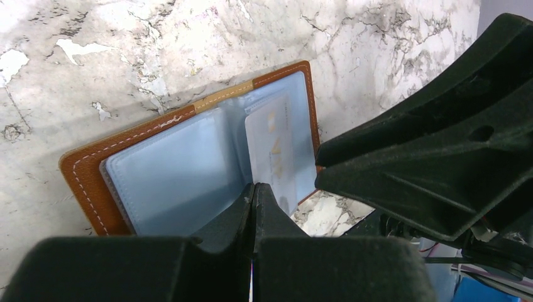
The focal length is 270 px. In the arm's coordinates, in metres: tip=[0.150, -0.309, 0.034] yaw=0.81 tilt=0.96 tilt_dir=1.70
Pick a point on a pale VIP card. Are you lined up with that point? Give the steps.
Pale VIP card: at (267, 123)
Where the gripper would land if lowered vertically: (228, 178)
Offset right in the picture ≈ 0.010 m
Offset up in the picture ≈ 0.034 m
Picture right, in the arm's axes = (cos(yaw), sin(yaw)) = (cos(0.81), sin(0.81)) = (0.689, 0.724)
Picture up, in the arm's axes = (-sin(yaw), cos(yaw)) = (-0.724, 0.689)
Move = offset right × picture right + offset up × picture up = 0.010 × (0.689, 0.724) + 0.034 × (-0.724, 0.689) = (-0.018, 0.031) m
Goal = tip + move = (0.150, -0.309) + (-0.018, 0.031) = (0.132, -0.278) m
Distance to move = √((-0.018)² + 0.031²) = 0.036 m
Lined up (within 0.02 m)? 0.036 ≥ 0.02, so no
